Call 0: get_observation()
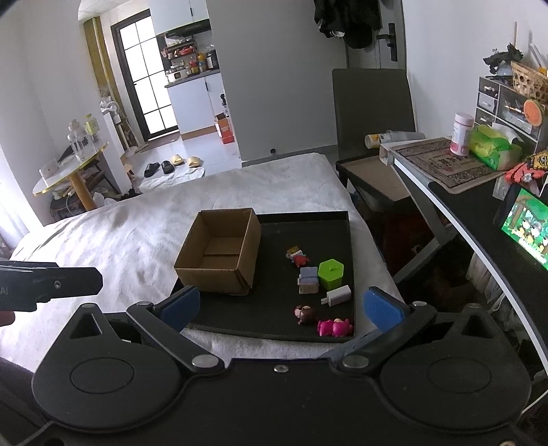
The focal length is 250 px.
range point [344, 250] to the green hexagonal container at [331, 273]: 9.2 cm.
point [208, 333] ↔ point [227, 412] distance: 42.3 cm.
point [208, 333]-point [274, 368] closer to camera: Point [274, 368].
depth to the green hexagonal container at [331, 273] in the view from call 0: 43.6 cm.
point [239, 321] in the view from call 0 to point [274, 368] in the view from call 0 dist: 40.1 cm.
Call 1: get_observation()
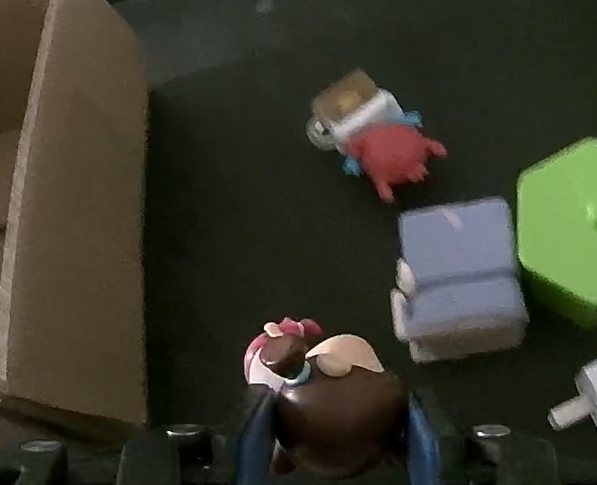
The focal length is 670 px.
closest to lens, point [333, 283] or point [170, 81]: Point [333, 283].
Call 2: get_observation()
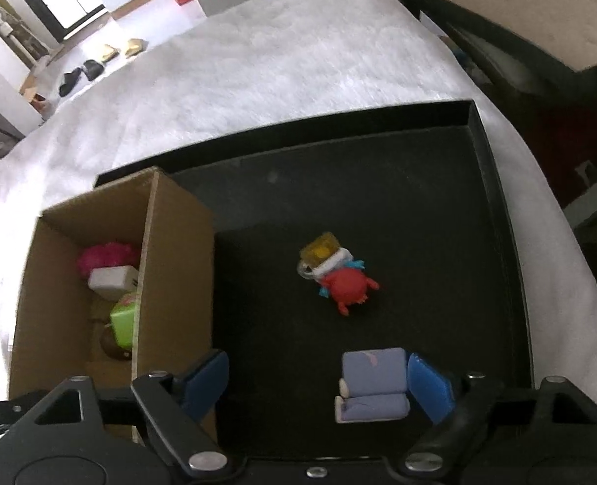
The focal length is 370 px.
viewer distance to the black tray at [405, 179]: 25.9 cm.
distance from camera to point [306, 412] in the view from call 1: 12.3 cm.
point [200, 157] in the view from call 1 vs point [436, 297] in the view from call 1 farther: Point [200, 157] in the view from call 1.
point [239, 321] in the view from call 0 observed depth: 43.6 cm.
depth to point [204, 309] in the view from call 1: 26.0 cm.
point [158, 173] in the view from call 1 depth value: 29.5 cm.
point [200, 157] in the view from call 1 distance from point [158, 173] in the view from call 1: 2.1 cm.
